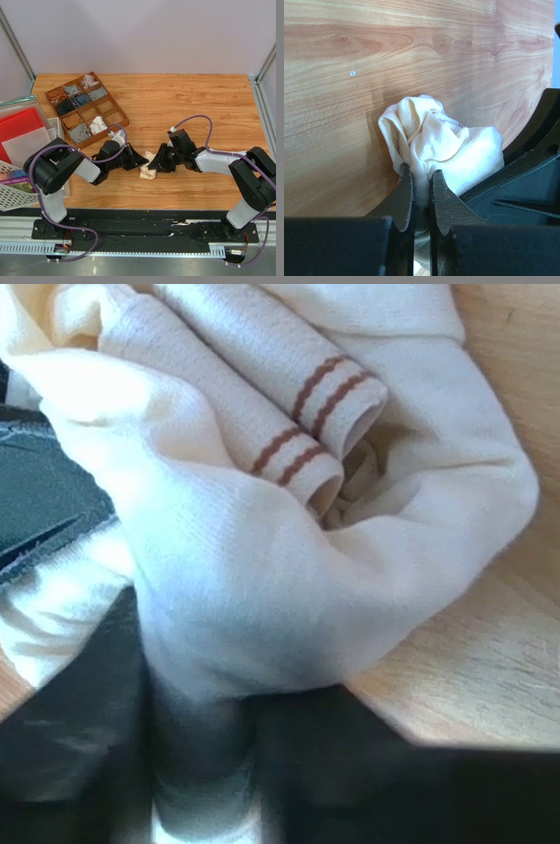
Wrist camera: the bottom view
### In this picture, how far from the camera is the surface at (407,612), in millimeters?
101mm

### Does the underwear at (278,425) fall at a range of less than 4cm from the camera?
No

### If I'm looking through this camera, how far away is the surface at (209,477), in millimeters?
95mm

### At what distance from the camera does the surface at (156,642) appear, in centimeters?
9.9cm

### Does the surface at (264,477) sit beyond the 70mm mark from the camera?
Yes

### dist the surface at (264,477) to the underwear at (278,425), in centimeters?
0.7cm

